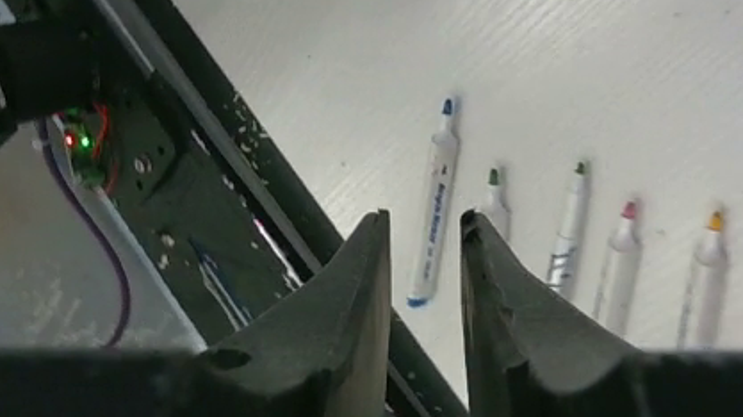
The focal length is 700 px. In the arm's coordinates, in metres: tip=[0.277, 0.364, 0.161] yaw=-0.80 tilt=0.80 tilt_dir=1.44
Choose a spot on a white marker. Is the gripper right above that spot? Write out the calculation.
White marker: at (444, 145)
Going straight down, the gripper lands at: (636, 92)
Offset right in the image: about -0.086 m
Offset up in the image: about -0.034 m
Image right, in the arm's axes = (cos(yaw), sin(yaw)) = (cos(-0.80), sin(-0.80)) = (0.697, -0.717)
Image up, in the arm's axes = (-sin(yaw), cos(yaw)) = (0.717, 0.697)
Move = offset right * image right + offset up * image up = -0.086 * (0.697, -0.717) + (-0.034) * (0.717, 0.697) = (-0.084, 0.038) m
Target = tip + move = (0.277, 0.364) + (-0.084, 0.038) = (0.193, 0.402) m
Distance to move = sqrt((-0.084)^2 + 0.038^2) = 0.092 m
Lined up (within 0.02 m)? 0.092 >= 0.02, so no
